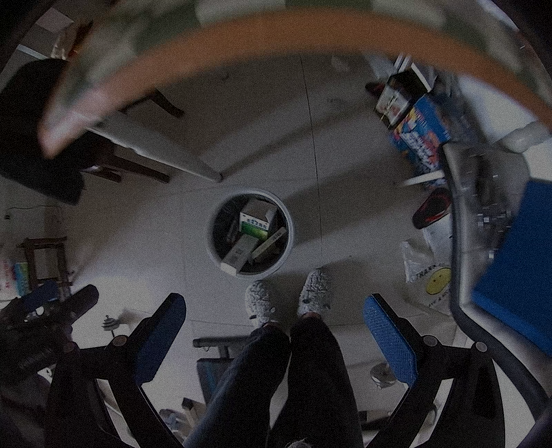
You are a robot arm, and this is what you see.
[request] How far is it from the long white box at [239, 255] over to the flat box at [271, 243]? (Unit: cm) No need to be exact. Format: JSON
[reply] {"answer_cm": 10}
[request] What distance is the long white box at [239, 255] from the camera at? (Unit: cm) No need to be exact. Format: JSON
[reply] {"answer_cm": 57}
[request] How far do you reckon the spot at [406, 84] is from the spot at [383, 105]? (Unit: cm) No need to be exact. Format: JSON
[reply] {"answer_cm": 18}
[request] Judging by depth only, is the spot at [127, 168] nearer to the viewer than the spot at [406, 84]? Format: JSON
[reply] {"answer": false}
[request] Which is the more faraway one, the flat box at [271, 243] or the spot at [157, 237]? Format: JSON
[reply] {"answer": "spot at [157, 237]"}
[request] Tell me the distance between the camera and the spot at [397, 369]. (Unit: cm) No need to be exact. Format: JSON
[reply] {"answer_cm": 6}
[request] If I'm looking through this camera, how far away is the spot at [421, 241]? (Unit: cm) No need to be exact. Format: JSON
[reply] {"answer_cm": 73}
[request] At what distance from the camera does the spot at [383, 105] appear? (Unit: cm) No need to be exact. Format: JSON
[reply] {"answer_cm": 65}
